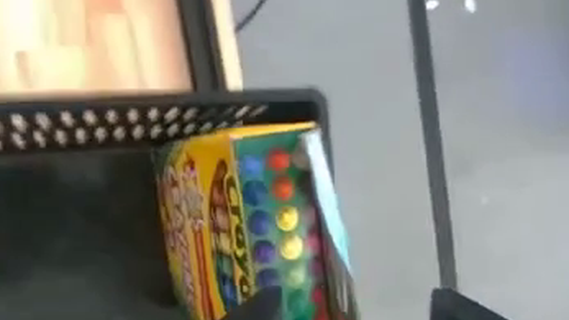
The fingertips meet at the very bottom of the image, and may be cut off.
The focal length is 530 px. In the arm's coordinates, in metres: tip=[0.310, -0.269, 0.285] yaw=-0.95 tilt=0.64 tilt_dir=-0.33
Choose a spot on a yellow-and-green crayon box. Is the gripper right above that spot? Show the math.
Yellow-and-green crayon box: at (256, 238)
Where the gripper would land: (220, 270)
Gap right in the picture ≈ -0.004 m
Gap up in the picture ≈ 0.013 m
Picture right, in the arm's axes = (cos(yaw), sin(yaw)) = (cos(-0.95), sin(-0.95)) = (0.582, -0.813)
Picture up, in the arm's axes = (-sin(yaw), cos(yaw)) = (0.813, 0.582)
Move = gap right × picture right + gap up × picture up = -0.004 × (0.582, -0.813) + 0.013 × (0.813, 0.582) = (0.008, 0.011) m
Goal = tip + move = (0.310, -0.269) + (0.008, 0.011) = (0.318, -0.258) m
Length of the move = √(0.008² + 0.011²) = 0.014 m
Lined up (within 0.02 m)? 0.014 < 0.02, so yes
